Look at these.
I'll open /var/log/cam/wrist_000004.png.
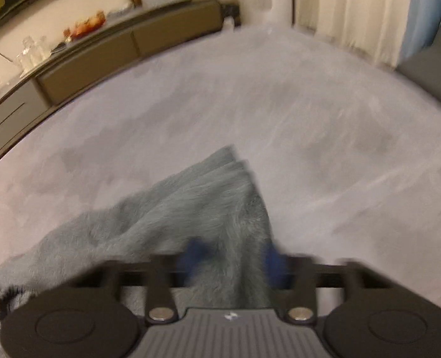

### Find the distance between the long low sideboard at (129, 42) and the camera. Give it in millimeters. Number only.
1032

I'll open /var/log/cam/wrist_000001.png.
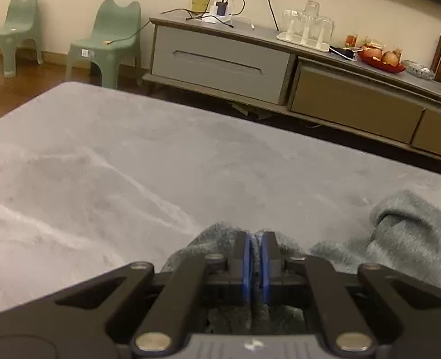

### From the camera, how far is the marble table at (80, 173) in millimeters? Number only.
363

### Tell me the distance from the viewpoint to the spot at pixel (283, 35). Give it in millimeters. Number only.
1344

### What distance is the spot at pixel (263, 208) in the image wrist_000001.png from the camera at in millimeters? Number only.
365

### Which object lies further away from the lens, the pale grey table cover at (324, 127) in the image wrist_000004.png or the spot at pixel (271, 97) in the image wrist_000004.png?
spot at pixel (271, 97) in the image wrist_000004.png

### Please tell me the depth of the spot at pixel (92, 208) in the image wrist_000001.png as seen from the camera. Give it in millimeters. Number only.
322

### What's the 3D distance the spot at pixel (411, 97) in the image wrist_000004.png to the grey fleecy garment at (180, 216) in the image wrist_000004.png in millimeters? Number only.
416

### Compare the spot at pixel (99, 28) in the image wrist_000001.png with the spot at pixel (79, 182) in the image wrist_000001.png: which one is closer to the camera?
spot at pixel (79, 182) in the image wrist_000001.png

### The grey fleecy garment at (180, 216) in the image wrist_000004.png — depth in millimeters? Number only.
178

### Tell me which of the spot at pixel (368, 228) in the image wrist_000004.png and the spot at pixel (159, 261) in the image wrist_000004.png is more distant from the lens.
spot at pixel (368, 228) in the image wrist_000004.png

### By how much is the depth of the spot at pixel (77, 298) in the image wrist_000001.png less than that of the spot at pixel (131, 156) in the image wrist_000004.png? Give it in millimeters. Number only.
205

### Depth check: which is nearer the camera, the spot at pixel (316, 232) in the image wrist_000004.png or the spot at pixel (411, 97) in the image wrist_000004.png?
spot at pixel (316, 232) in the image wrist_000004.png

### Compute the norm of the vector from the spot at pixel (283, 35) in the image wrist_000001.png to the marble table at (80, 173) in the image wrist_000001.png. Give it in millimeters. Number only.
1228

